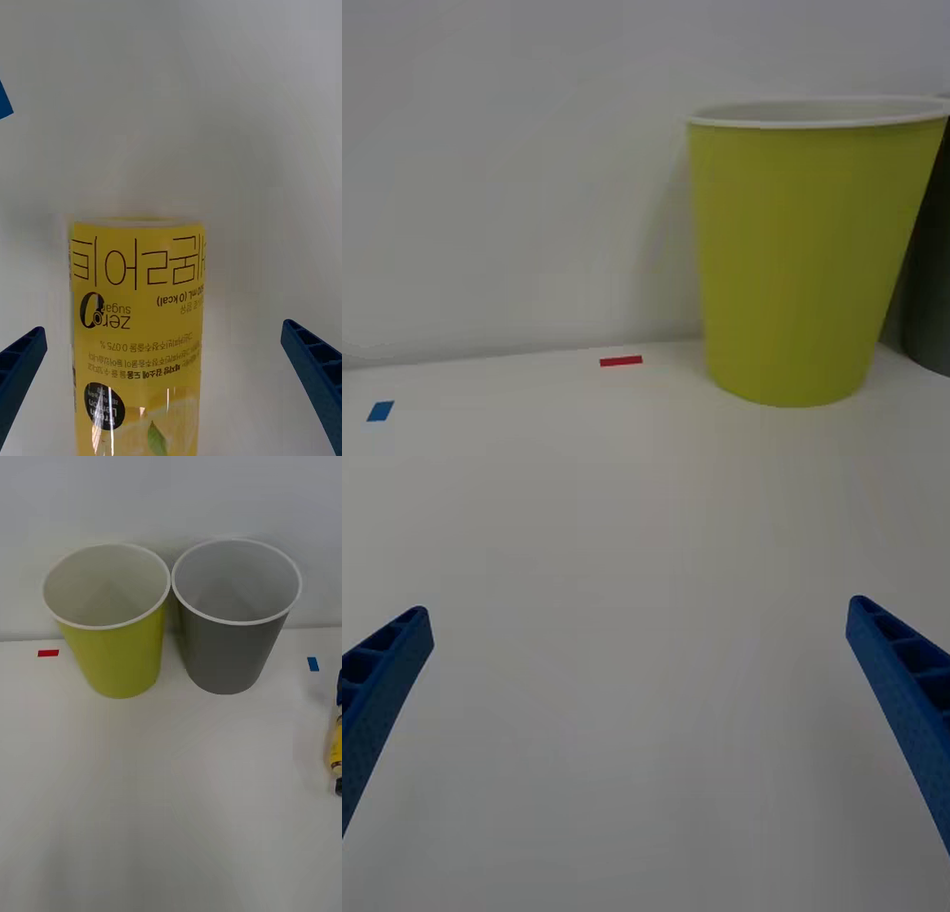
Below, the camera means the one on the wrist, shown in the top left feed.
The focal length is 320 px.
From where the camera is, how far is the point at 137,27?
6.69 inches

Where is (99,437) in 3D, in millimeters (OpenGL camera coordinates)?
(-31, -91, -133)

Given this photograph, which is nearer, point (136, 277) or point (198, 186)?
point (136, 277)

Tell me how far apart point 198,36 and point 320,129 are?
0.080m

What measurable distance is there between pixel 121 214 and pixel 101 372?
85mm

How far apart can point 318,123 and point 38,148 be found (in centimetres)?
15.3

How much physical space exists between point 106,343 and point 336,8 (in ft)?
0.640

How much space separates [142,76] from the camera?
173 millimetres

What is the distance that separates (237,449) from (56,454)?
119 millimetres

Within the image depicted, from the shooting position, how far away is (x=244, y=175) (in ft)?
0.583

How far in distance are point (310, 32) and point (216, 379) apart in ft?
0.651

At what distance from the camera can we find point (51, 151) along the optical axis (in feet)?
0.586

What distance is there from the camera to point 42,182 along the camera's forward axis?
181 millimetres

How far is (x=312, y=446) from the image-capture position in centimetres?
19.7

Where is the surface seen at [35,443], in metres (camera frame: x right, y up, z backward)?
(-0.090, -0.142, -0.201)

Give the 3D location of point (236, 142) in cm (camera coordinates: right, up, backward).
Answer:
(3.5, 4.6, -17.6)

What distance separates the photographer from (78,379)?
0.138 m

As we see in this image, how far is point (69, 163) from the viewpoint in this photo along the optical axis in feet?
0.588

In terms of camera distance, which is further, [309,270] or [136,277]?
[309,270]

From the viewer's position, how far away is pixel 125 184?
0.180 m

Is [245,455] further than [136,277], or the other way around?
[245,455]
